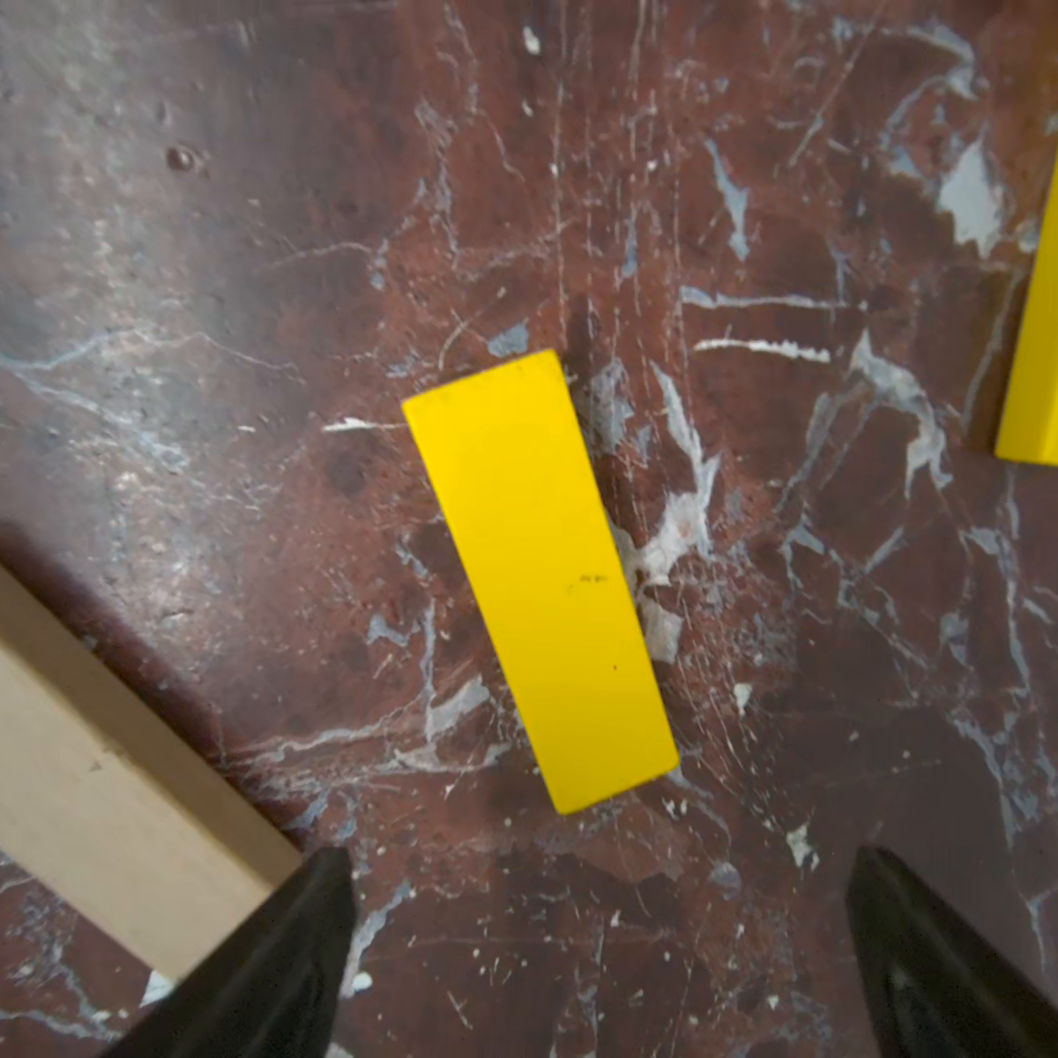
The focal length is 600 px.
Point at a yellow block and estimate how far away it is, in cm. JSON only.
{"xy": [496, 431], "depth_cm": 11.0}
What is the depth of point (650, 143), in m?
0.117
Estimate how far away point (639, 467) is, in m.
0.133
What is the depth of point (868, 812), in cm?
17.0
